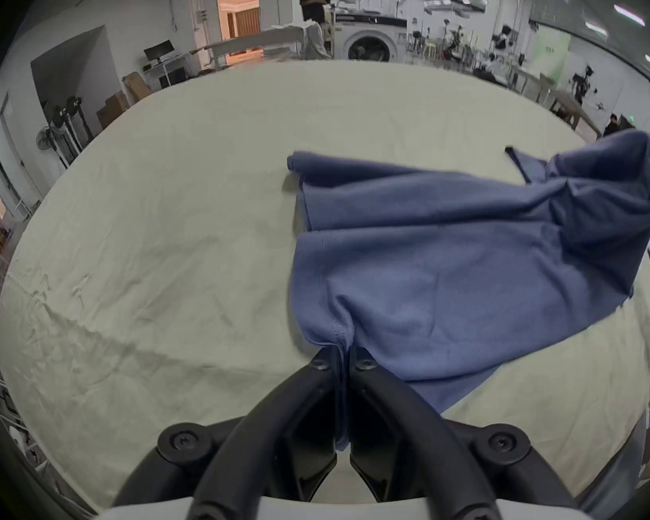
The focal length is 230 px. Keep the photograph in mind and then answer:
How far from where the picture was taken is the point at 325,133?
251 millimetres

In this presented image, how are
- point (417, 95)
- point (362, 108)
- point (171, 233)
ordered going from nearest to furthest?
point (171, 233), point (362, 108), point (417, 95)

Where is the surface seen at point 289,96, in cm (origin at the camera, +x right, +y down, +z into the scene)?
(-7.3, -30.4, 34.5)

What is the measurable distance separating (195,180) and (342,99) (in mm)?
276

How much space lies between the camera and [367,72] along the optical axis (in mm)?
466

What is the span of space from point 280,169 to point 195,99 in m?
0.482

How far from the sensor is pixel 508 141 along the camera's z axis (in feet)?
0.865

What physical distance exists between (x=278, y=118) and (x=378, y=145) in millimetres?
159

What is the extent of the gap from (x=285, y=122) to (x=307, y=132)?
2.06 inches

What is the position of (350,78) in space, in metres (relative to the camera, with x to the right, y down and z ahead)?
(0.052, -0.437, 0.421)

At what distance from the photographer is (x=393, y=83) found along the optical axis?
0.401 m

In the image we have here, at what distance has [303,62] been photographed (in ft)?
1.915

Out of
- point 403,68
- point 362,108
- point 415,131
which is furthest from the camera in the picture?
point 403,68

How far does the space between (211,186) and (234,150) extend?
0.068 m

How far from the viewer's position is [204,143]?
262 mm

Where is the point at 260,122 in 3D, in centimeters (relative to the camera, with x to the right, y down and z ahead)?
(-9.8, -19.8, 28.1)

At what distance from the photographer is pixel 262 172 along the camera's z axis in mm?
213

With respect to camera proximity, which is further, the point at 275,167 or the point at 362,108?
the point at 362,108

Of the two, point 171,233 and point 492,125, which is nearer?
point 171,233

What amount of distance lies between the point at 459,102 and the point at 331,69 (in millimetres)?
368

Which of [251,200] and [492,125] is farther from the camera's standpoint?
[492,125]

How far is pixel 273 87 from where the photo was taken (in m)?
0.391

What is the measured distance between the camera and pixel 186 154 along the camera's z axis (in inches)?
9.86
